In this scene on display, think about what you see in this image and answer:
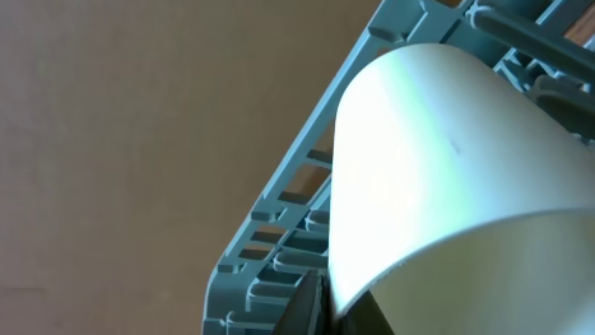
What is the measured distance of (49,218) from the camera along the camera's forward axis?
0.442m

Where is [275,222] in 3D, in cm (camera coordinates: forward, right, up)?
(35.9, -1.7, -4.6)

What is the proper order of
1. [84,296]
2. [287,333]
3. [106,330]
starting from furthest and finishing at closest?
[106,330], [84,296], [287,333]

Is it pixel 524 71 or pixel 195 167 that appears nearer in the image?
pixel 524 71

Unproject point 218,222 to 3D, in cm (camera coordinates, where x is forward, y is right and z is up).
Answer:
(48.2, -8.8, -6.1)

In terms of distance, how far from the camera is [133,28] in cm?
29.1

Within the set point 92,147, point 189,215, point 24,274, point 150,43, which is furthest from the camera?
point 24,274

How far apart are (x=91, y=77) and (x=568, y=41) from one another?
12.34 inches

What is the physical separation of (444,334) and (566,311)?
3.7 cm

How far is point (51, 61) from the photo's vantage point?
306 millimetres

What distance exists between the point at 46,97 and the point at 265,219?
0.638 feet

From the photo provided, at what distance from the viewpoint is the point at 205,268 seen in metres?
0.558

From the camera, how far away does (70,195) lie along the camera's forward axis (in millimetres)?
420

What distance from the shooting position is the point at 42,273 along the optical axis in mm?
521

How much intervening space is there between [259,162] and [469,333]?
299 millimetres

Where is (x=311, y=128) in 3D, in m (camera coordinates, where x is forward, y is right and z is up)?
(0.279, 0.010, 0.027)

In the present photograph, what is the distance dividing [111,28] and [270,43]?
110mm

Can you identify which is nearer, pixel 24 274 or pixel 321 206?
pixel 321 206

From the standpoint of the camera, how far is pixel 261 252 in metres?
0.399

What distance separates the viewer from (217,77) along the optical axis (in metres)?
0.328

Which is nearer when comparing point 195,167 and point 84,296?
point 195,167

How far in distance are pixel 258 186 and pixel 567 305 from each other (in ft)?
1.128

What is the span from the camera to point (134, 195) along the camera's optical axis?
431 millimetres
